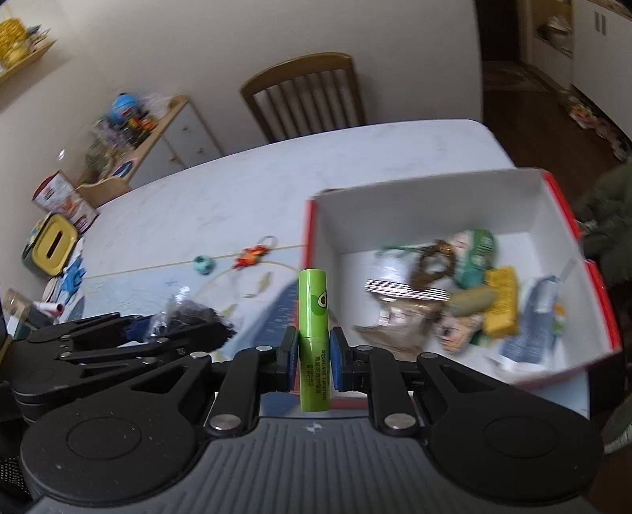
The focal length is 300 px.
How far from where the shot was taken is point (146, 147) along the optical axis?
0.923 meters

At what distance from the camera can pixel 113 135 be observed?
39.77 inches

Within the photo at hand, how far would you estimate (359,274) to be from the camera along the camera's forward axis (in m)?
0.378

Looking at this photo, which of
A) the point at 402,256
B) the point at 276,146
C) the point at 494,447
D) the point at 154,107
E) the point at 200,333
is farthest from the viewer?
the point at 154,107

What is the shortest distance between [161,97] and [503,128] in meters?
1.984

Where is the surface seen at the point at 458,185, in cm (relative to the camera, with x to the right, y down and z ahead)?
(15.5, -7.8, 29.3)

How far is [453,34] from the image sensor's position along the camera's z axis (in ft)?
2.776

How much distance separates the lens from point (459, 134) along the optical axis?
18.88 inches

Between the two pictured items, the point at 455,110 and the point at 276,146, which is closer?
the point at 276,146

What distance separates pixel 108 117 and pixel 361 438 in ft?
5.003

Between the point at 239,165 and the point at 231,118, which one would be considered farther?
the point at 231,118

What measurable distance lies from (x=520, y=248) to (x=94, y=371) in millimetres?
436

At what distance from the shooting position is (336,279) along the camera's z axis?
37.3 cm

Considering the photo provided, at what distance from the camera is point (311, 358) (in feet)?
0.430

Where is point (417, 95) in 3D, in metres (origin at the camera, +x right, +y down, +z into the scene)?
(0.444, -0.705, 1.110)

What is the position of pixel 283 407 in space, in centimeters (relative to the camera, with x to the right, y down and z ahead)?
(-3.7, 17.0, 30.7)

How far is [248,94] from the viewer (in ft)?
3.347

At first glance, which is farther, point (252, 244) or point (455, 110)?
point (455, 110)

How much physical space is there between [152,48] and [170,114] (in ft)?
1.141

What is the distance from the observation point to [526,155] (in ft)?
4.458

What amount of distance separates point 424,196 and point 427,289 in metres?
0.102

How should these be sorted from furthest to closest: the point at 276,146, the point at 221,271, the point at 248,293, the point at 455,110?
the point at 455,110
the point at 276,146
the point at 221,271
the point at 248,293

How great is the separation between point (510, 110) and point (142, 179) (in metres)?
2.280
